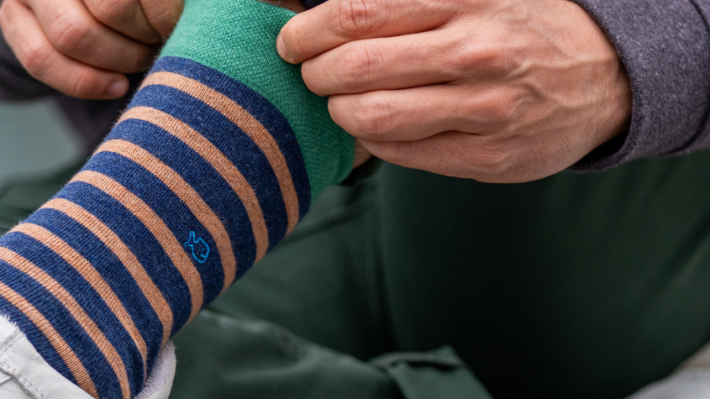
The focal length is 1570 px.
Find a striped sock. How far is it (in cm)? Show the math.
Pixel: (169, 199)
Edge pixels: (42, 354), (290, 14)
Span in pixels = √((290 − 42)² + (354 − 14)²) = 421 px
Physical span ≈ 17.8 cm
Distance from the camera = focal length × physical span ÷ span in pixels = 1570 × 17.8 ÷ 421 = 66.4 cm
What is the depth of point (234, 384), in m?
0.764
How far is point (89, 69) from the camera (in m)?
0.790
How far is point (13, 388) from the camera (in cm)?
63.5
